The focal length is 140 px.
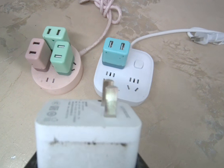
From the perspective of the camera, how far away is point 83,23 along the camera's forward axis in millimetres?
328

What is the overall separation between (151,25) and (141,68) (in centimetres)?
13.3

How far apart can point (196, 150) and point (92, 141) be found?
0.780 feet

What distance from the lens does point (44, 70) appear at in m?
0.236

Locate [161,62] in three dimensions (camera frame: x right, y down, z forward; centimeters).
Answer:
(9.5, -4.1, 30.0)

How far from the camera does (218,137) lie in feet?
0.839

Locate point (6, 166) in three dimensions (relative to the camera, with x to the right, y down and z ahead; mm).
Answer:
(-179, 134, 207)

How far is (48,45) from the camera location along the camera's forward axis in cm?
23.5

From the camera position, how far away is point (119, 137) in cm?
6.6

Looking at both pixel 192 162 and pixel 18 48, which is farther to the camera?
pixel 18 48

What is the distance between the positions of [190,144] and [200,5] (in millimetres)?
298

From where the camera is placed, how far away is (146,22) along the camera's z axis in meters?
0.336

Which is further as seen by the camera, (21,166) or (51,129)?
(21,166)

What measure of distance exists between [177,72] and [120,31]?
14.6 cm

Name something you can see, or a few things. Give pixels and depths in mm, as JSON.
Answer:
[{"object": "prongs", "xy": [110, 100], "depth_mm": 71}, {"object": "hub", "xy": [61, 85], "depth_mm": 235}, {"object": "blue charger", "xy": [115, 52], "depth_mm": 213}, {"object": "strip", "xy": [145, 83], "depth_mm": 247}]

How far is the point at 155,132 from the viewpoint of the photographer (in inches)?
9.80

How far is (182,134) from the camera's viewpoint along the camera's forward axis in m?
0.252

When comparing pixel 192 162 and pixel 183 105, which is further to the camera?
pixel 183 105
